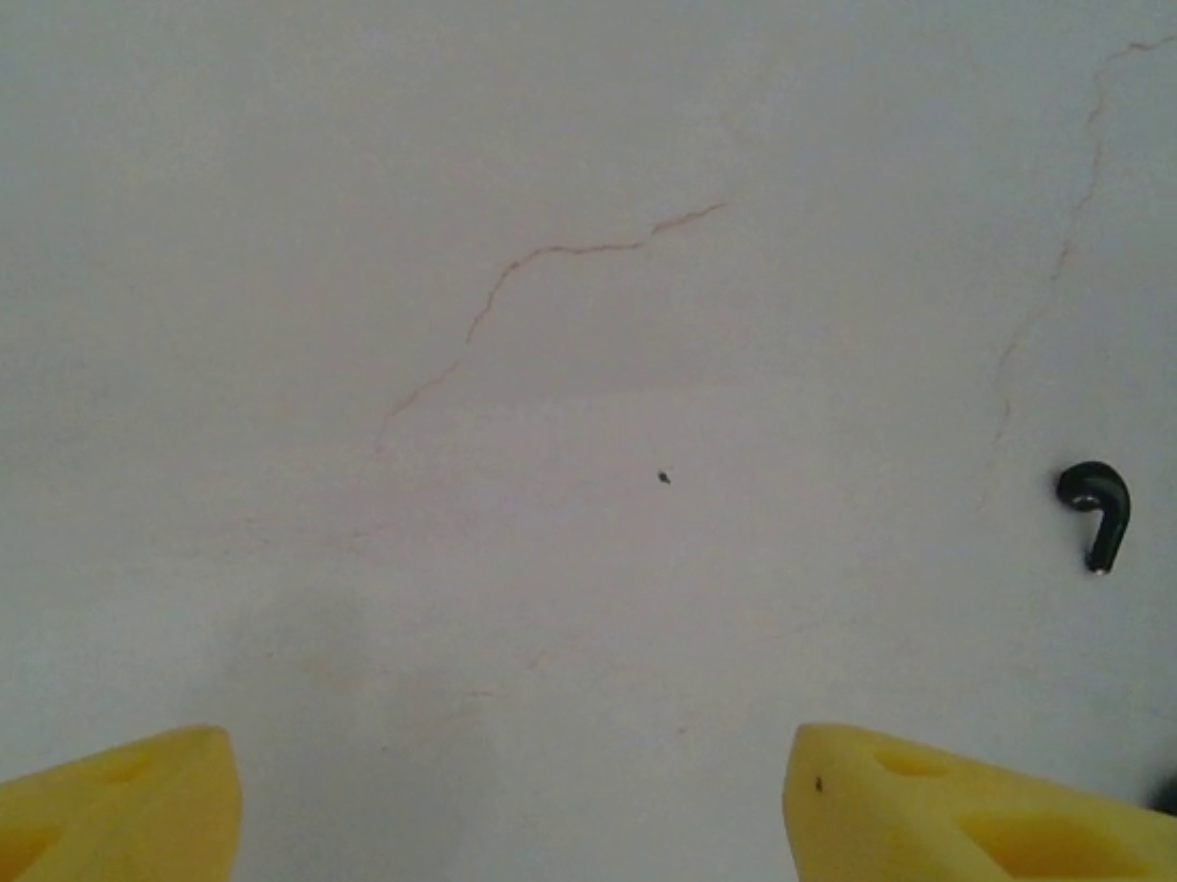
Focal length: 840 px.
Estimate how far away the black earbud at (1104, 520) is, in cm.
24.1
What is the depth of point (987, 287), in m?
0.261
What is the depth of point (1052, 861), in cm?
6.9
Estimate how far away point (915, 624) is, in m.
0.232
